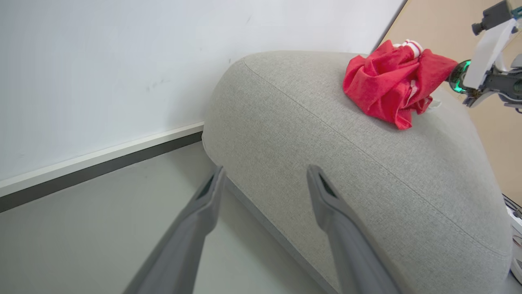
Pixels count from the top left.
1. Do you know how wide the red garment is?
5.4 inches
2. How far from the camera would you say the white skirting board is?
21.3 inches
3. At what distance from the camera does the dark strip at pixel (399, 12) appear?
44.1 inches
